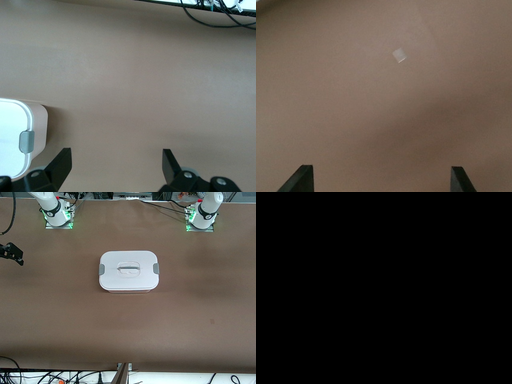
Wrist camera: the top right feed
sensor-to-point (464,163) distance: 0.590 m
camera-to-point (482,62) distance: 0.549 m
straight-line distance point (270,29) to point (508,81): 0.606 m
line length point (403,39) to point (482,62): 0.201 m
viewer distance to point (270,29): 0.589 m
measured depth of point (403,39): 0.561 m
